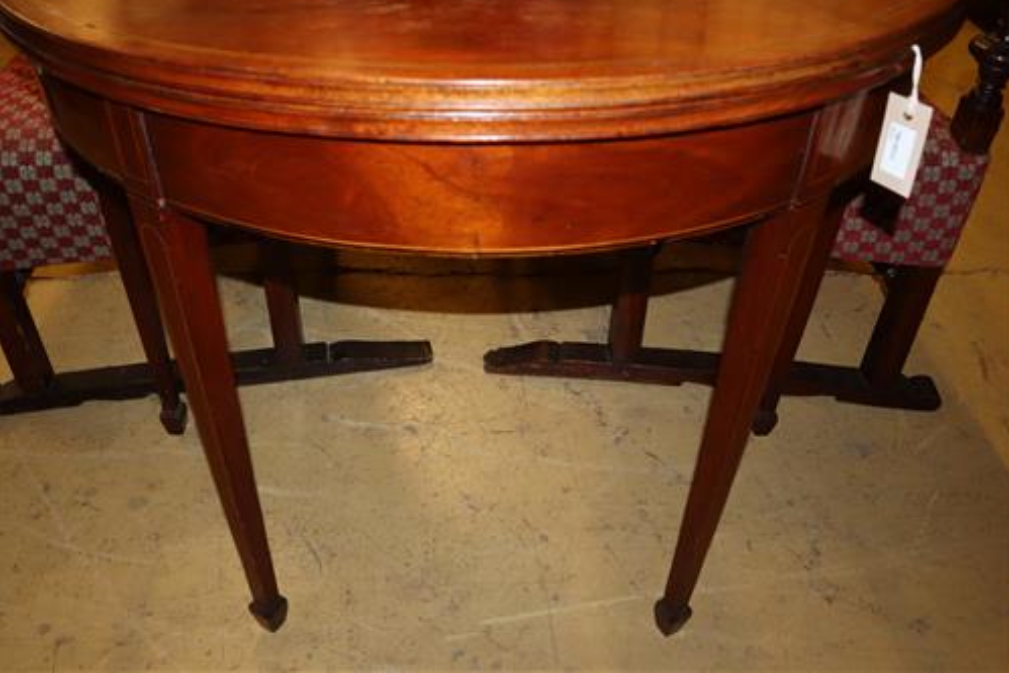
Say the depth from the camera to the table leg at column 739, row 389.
134.2 cm
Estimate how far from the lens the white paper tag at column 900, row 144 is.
115.4 cm
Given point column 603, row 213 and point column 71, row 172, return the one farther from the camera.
point column 71, row 172
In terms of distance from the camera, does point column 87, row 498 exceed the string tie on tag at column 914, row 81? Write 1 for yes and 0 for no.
1
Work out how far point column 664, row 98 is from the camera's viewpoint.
102.1 cm
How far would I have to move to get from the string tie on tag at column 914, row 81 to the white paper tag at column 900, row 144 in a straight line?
6.2 cm
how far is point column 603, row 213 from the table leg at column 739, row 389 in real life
34.4 cm
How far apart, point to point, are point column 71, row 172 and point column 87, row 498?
48.0 cm
